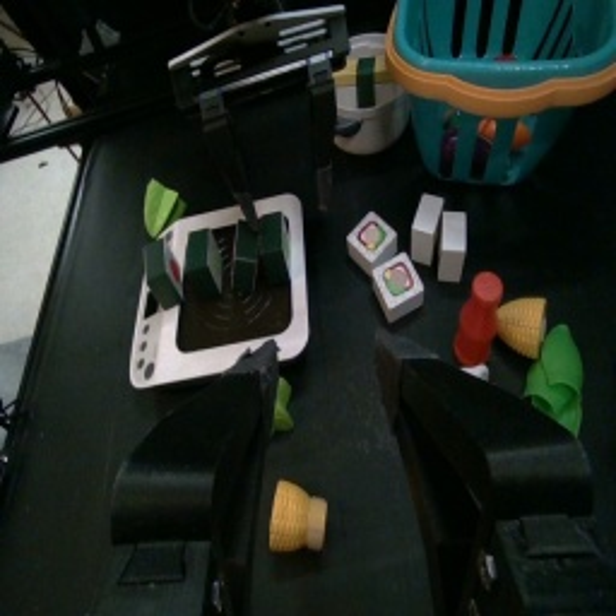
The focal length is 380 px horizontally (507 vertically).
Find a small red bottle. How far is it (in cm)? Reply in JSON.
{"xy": [475, 335], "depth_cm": 29.7}
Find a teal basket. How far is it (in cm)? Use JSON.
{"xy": [492, 87], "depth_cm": 29.2}
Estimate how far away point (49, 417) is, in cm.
38.5
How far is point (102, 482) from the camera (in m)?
0.343
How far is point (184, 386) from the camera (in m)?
0.369
